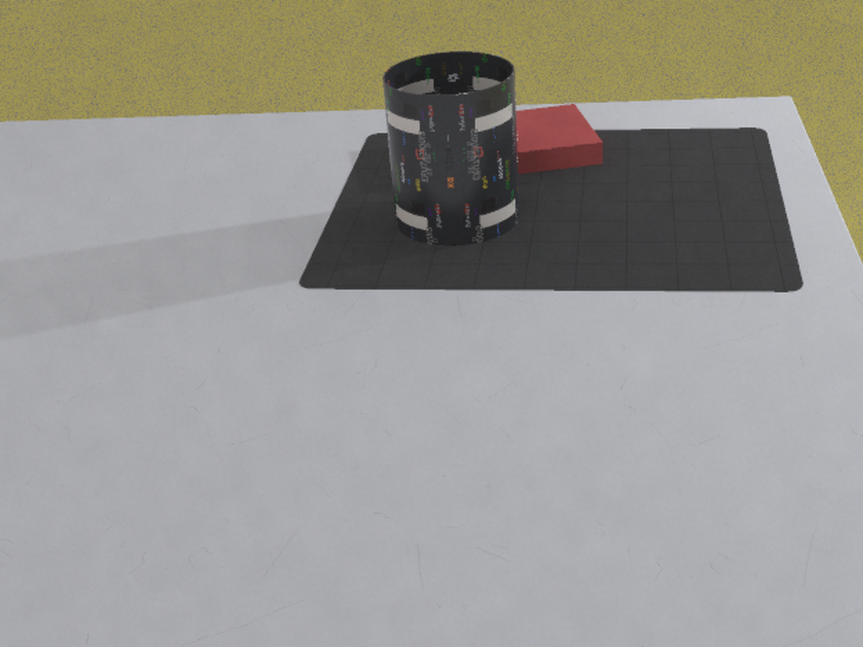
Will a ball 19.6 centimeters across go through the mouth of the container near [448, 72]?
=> nope
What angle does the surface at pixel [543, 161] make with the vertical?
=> around 0 deg
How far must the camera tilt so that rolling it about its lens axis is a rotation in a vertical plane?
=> around 30 deg
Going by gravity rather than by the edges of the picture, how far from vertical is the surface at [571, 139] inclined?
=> around 88 deg
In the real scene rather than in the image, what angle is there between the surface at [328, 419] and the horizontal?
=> around 0 deg
